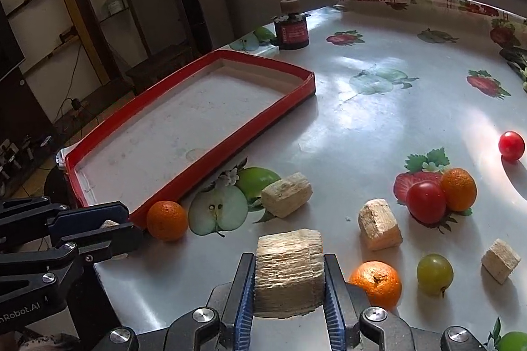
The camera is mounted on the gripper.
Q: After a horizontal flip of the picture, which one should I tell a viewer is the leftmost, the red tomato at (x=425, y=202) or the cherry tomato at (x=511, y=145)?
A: The cherry tomato
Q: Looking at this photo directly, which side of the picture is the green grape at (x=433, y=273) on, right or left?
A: Right
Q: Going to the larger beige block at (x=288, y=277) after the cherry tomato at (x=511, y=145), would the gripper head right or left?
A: Left
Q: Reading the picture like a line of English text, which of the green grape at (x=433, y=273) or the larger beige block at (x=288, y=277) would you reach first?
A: The larger beige block
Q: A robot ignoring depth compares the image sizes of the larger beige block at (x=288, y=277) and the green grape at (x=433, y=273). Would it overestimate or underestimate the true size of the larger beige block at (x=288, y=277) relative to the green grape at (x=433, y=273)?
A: Overestimate
